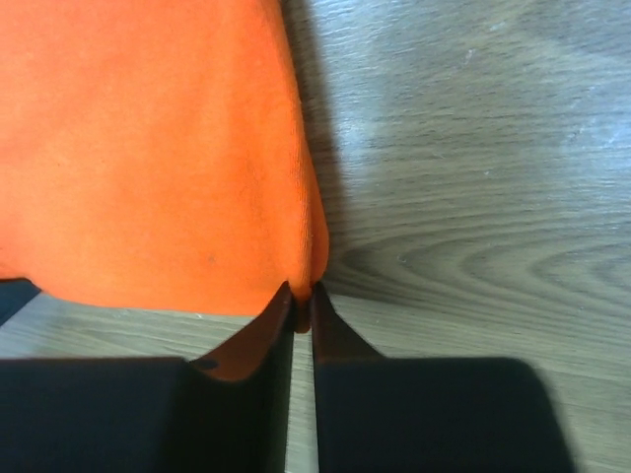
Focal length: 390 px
(1) closer to camera: the orange t-shirt at (149, 148) or the surface at (42, 312)?
Solution: orange t-shirt at (149, 148)
(2) Tell which is farther away: the surface at (177, 339) or the surface at (192, 162).
Solution: surface at (177, 339)
(3) How far back from the lens is the surface at (491, 88)? Give it in centimetres. Digits only.
Solution: 9.4
(4) Range to the surface at (50, 308)? Give it in centimetres. Digits only.
Solution: 26.3
